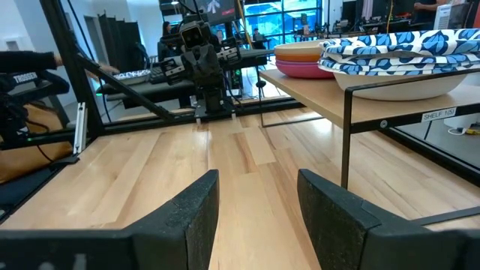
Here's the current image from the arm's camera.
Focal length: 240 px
The gap between the jaw tips and the pink plate at 307,71 is about 36.2 cm.
The gap from the gripper tips to the beige plate at 307,47 is around 36.7 cm.
To line up with the top blue-rimmed plate at 436,42, the gripper must shift right.
The approach depth from the fingertips to the top blue-rimmed plate at 436,42 is about 13.8 cm.
For the fingers to point right at the top blue-rimmed plate at 436,42, the wrist-cam view says move up.
